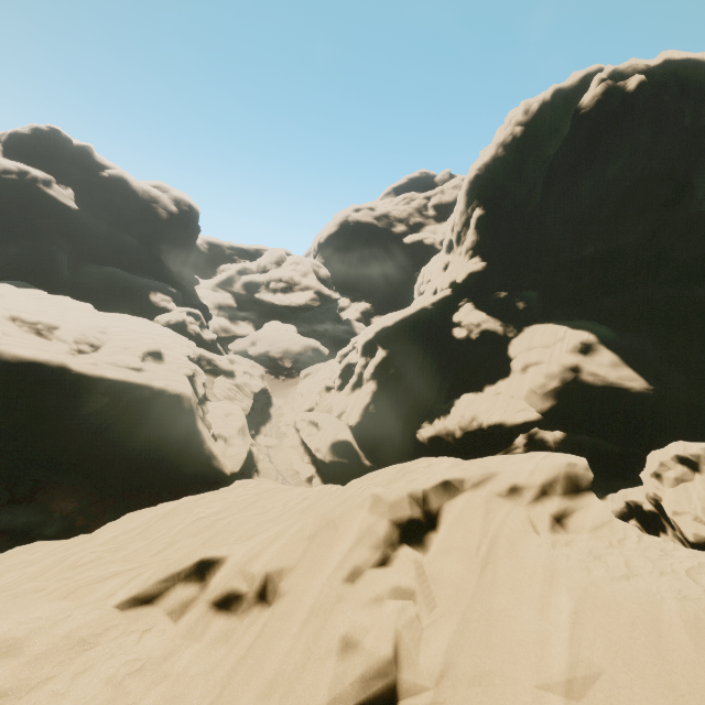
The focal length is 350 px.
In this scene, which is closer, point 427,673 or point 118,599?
point 427,673

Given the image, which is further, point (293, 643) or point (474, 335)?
point (474, 335)

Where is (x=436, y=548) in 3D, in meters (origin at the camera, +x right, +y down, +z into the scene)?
(1.79, 4.14, 7.47)

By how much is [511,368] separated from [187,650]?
29358mm

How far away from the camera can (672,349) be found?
92.2 feet

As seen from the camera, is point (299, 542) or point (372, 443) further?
point (372, 443)

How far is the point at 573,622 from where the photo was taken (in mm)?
5480

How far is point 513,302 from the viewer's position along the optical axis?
3472 cm

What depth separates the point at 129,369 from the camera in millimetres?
30297

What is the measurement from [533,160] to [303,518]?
1601 inches

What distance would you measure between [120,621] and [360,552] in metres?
4.96

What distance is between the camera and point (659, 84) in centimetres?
3039

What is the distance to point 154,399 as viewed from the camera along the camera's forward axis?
2942cm

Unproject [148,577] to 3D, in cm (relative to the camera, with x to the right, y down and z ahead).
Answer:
(-440, 485, 759)

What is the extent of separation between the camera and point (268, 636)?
6.50 m

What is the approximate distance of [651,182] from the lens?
32.1 meters

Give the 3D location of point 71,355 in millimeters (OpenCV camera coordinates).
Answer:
(-22394, 219, 28047)

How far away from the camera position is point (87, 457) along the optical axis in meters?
26.2

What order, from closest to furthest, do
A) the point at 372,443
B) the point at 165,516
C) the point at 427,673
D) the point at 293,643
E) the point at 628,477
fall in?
the point at 427,673 → the point at 293,643 → the point at 165,516 → the point at 628,477 → the point at 372,443

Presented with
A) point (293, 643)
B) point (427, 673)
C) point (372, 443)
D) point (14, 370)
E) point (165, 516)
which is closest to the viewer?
point (427, 673)

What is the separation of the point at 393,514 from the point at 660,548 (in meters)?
5.37

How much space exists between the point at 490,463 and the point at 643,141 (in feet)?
123

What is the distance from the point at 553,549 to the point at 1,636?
33.5 ft
